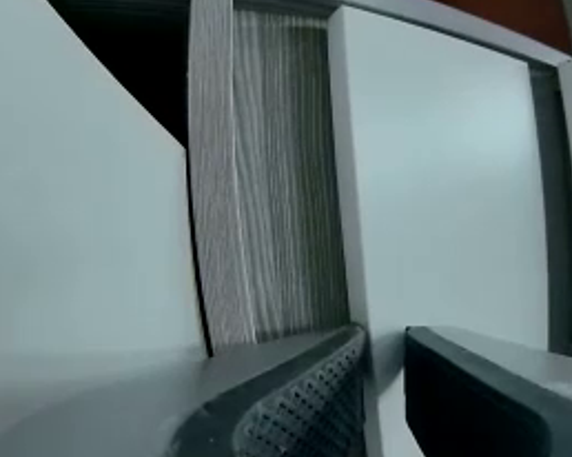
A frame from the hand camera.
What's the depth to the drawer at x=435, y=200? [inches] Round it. ~4in
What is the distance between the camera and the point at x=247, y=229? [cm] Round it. ~9cm
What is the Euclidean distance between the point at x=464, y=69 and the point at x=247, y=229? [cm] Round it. ~10cm
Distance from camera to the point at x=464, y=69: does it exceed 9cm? yes
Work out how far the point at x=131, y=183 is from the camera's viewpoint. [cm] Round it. ~8cm
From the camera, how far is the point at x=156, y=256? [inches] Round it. ~3in
